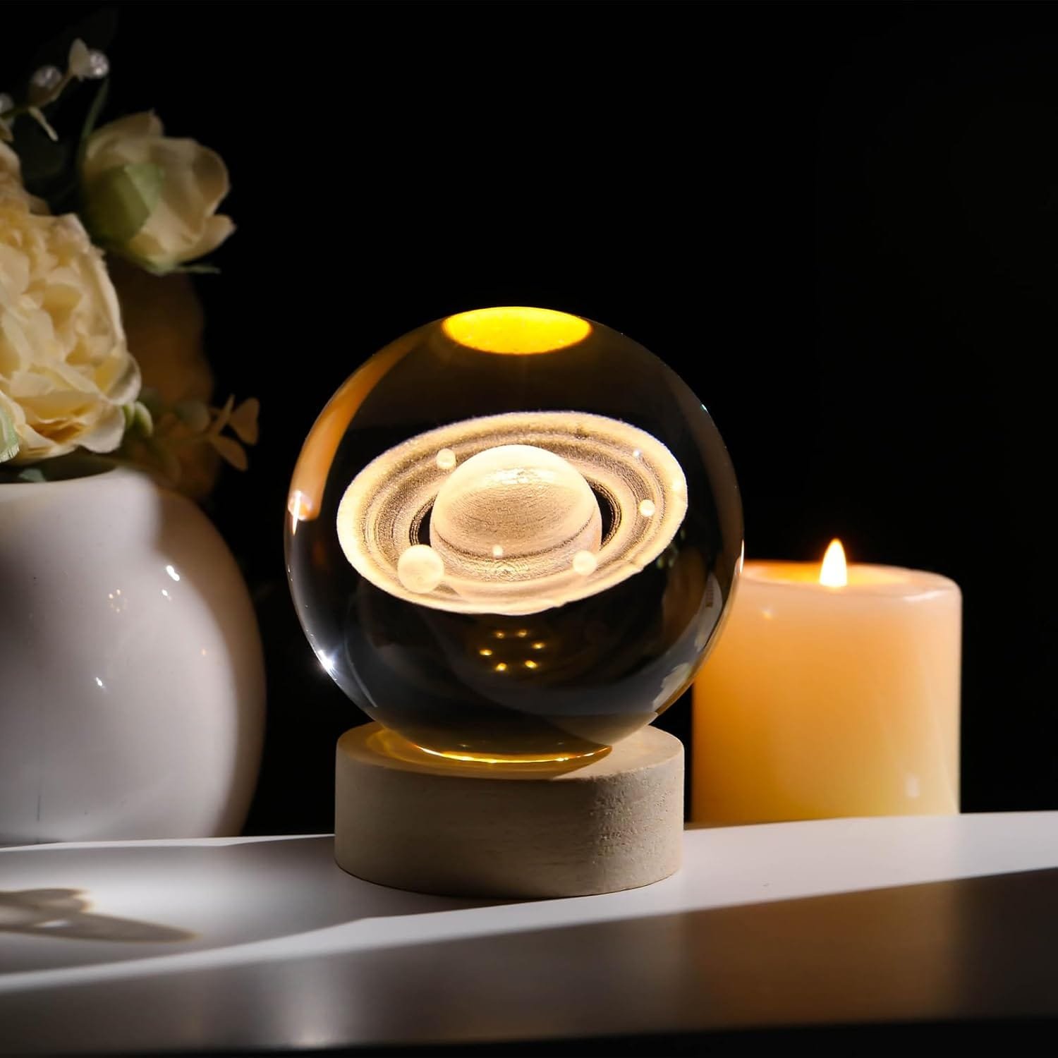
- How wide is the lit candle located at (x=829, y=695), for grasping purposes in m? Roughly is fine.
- 0.06 metres
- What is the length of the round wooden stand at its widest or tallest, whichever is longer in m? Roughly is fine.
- 0.06 metres
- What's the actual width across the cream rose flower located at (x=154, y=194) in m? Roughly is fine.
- 0.03 metres
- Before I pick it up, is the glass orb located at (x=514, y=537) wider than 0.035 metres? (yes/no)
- yes
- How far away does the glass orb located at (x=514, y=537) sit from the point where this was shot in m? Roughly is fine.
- 0.37 metres
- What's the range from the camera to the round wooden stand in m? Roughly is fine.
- 0.37 metres
